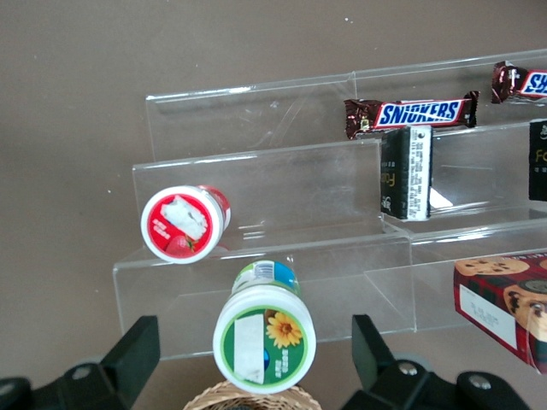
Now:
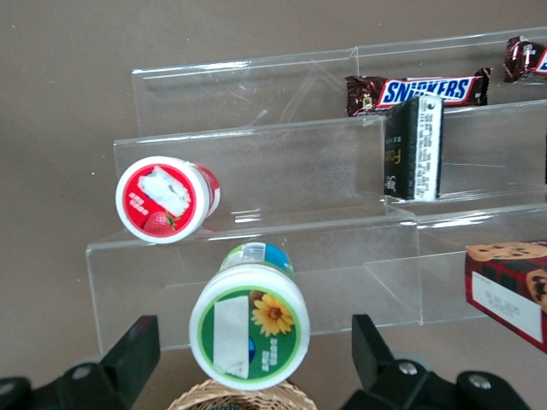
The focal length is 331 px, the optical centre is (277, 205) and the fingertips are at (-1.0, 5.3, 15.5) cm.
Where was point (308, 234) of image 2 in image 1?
[311, 252]
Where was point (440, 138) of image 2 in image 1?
[430, 164]
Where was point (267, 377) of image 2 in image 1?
[280, 382]
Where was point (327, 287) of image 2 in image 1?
[330, 299]
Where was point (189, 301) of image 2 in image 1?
[205, 314]
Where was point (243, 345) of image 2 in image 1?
[259, 356]
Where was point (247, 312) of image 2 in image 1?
[262, 328]
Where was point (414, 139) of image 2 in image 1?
[407, 165]
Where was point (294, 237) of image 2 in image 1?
[299, 255]
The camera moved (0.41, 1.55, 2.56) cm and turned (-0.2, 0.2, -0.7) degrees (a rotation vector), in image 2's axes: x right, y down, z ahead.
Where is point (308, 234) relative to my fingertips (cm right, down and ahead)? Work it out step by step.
Match in image 1: (311, 252)
Lens distortion: small
With the camera's turn undone = (311, 252) rotated by (0.2, -0.2, 0.7) degrees = (309, 251)
Disparity in y = 251 - 234 = 17 px
Pixels from centre = 251 - 205 = 46 px
Depth = (focal length * move down - pixels from centre * move ahead) / disparity = (331 * 1.55 - 46 * 2.56) / 17 = (513.05 - 117.76) / 17 = 395.29 / 17 = 23.3 cm
Right of the camera = (x - centre x) * depth / focal length = (308 - 277) * 23.3 / 331 = 2.2 cm
Down from the camera = (y - centre y) * depth / focal length = (234 - 205) * 23.3 / 331 = 2.0 cm
From the fingertips = (right, down, depth) - fingertips = (2.2, 2.0, 23.3) - (-1.0, 5.3, 15.5) = (3.2, -3.3, 7.8) cm
Between the fingers? no
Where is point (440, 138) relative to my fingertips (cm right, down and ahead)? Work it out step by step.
Match in image 1: (430, 164)
Lens distortion: small
With the camera's turn undone = (430, 164) rotated by (0.2, -0.2, 0.7) degrees = (429, 165)
Disparity in y = 165 - 138 = 27 px
Pixels from centre = 165 - 205 = -40 px
Depth = (focal length * move down - pixels from centre * move ahead) / disparity = (331 * 1.55 - (-40) * 2.56) / 27 = (513.05 - (-102.4)) / 27 = 615.45 / 27 = 22.8 cm
Right of the camera ≈ 11.4 cm
Down from the camera ≈ -4.7 cm
From the fingertips = (right, down, depth) - fingertips = (11.4, -4.7, 22.8) - (-1.0, 5.3, 15.5) = (12.4, -10.0, 7.3) cm
Between the fingers? no
